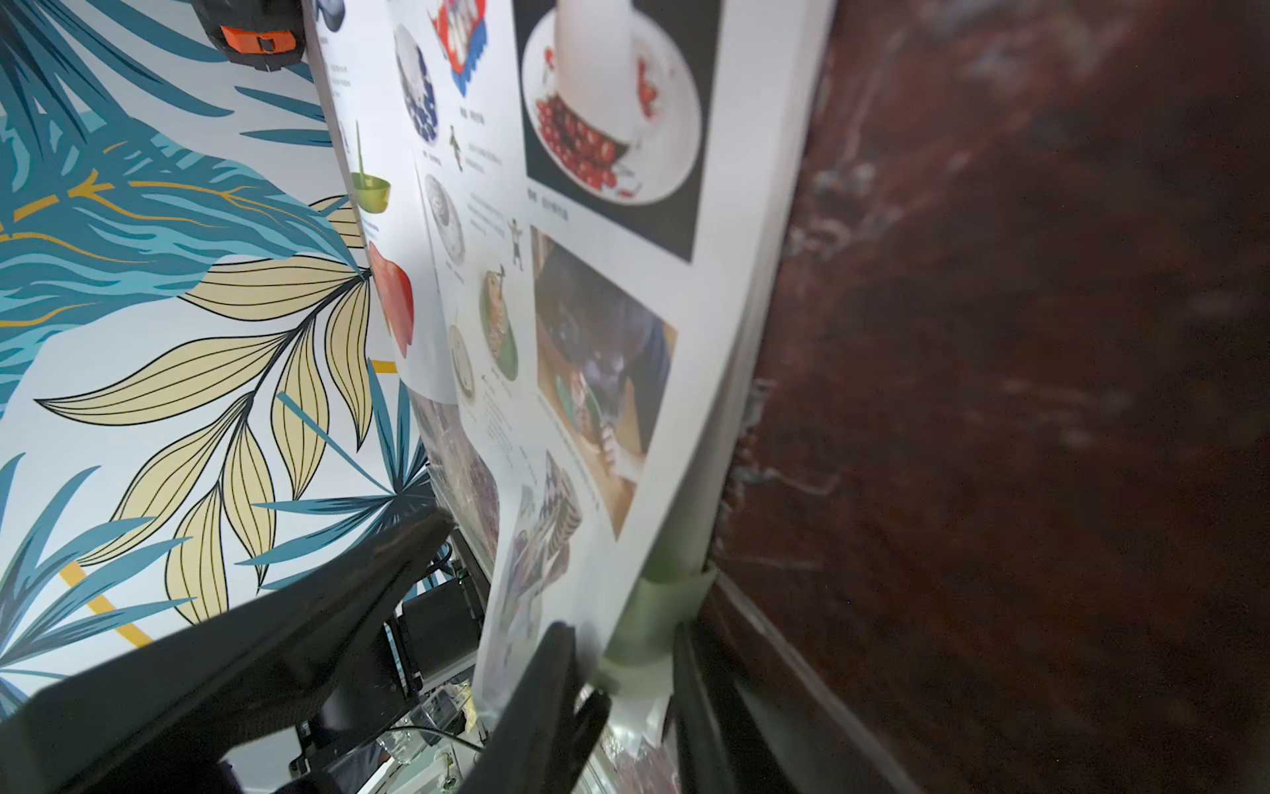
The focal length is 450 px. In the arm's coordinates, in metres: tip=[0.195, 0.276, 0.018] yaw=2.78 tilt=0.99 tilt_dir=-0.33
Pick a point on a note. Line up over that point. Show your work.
Note: pixel (653, 605)
Going straight down, the gripper lands at: (627, 644)
Gap right in the image ≈ 0.005 m
Gap up in the image ≈ 0.015 m
Image right, in the arm's axes = (cos(yaw), sin(yaw)) = (cos(2.78), sin(2.78)) = (-0.935, 0.354)
Image up, in the arm's axes = (-sin(yaw), cos(yaw)) = (-0.354, -0.935)
Move = gap right · image right + gap up · image up = 0.005 · (-0.935, 0.354) + 0.015 · (-0.354, -0.935) = (-0.010, -0.012) m
New position = tip + move = (0.195, 0.276) + (-0.010, -0.012) = (0.185, 0.264) m
Distance to move = √((-0.010)² + (-0.012)²) = 0.016 m
Already lined up (within 0.02 m)? 0.016 < 0.02, so yes
